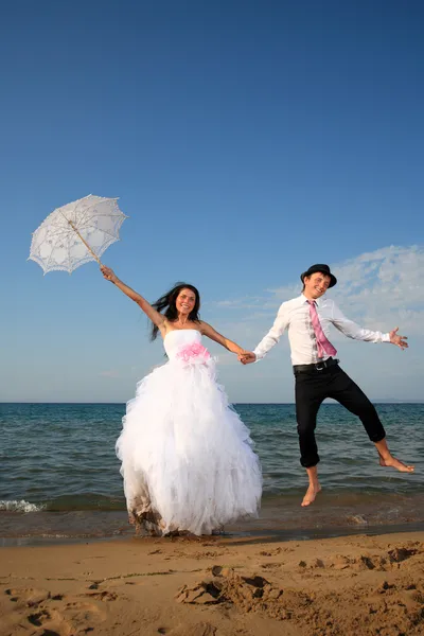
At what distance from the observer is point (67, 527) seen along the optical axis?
6801 mm

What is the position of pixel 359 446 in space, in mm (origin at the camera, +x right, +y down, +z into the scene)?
(4355, 3793, 14992)

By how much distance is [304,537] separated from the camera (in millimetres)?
6113

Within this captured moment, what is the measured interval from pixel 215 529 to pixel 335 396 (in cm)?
205

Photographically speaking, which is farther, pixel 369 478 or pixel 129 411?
pixel 369 478

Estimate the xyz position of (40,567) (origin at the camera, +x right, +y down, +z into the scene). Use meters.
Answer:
(-1.47, 2.15, 4.38)

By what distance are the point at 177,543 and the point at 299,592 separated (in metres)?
2.38

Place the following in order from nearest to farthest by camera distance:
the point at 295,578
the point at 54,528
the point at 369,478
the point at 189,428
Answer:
the point at 295,578 < the point at 189,428 < the point at 54,528 < the point at 369,478

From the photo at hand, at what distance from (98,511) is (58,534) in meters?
1.27

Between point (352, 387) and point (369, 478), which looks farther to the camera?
point (369, 478)

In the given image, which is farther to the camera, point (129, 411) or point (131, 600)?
point (129, 411)

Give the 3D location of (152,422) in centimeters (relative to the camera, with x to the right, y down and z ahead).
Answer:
(-66, 115, 561)

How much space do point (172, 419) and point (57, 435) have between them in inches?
581

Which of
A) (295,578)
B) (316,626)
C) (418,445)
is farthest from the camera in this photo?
(418,445)

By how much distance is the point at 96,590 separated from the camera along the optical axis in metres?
3.42

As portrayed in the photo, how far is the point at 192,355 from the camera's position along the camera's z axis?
6117 millimetres

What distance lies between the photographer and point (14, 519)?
7086mm

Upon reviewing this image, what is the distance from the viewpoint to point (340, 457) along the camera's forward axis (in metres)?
12.6

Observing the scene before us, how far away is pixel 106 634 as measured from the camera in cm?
285

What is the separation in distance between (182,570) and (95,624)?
4.22 ft

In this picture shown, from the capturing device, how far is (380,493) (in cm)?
874

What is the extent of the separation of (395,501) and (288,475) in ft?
7.82

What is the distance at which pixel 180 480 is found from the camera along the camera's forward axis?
5.31 meters
